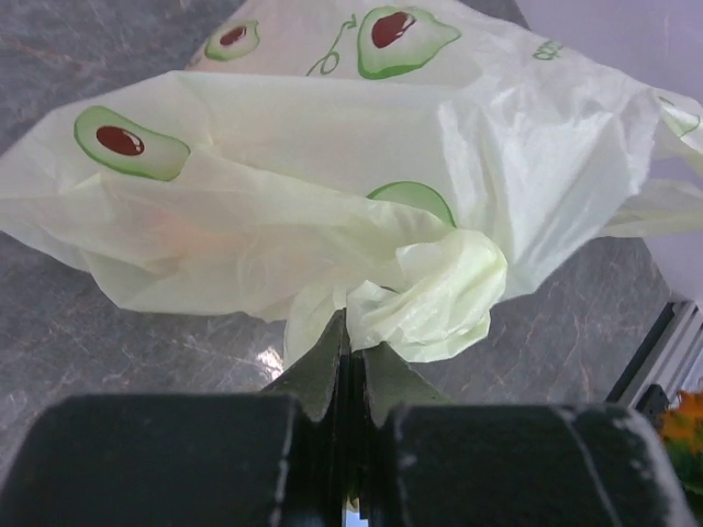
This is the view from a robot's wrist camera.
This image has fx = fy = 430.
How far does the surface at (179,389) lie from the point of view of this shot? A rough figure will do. About 33 cm
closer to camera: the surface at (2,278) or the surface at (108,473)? The surface at (108,473)
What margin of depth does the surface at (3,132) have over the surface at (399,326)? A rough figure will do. About 19 cm
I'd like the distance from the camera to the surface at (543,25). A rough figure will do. About 68 cm
